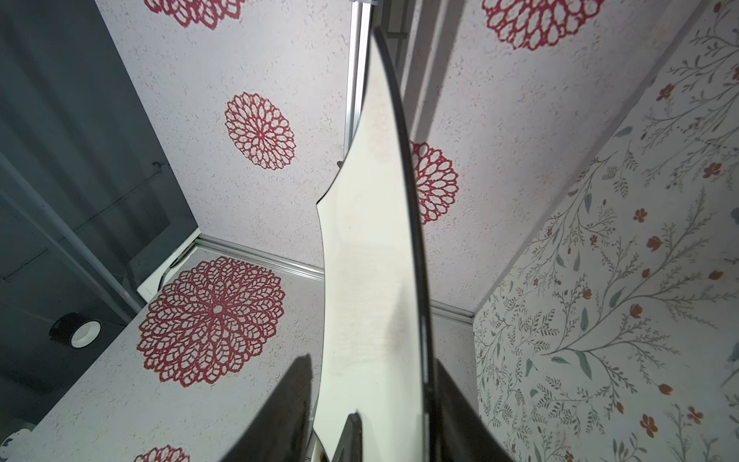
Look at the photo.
What's the depth of the spot at pixel (307, 213) in this frame? (in cm)
roughly 71.8cm
How far is the spot at pixel (305, 189) from where the picture was taken? (in cm)
roughly 66.7cm
Which has the larger depth value, the spot at pixel (302, 241) or the spot at pixel (267, 165)?
the spot at pixel (302, 241)
What distance separates the spot at pixel (531, 106) from the camera? (in cm)
roughly 44.4cm
Give me the depth of the spot at pixel (447, 76). (in cm)
roughly 44.5cm
Give the depth of the spot at pixel (270, 305) relative to the camera. (in cm)
roughly 78.5cm
How far apart, point to point, are the spot at pixel (531, 106) and the spot at pixel (305, 189)? (in cm)
roughly 50.7cm
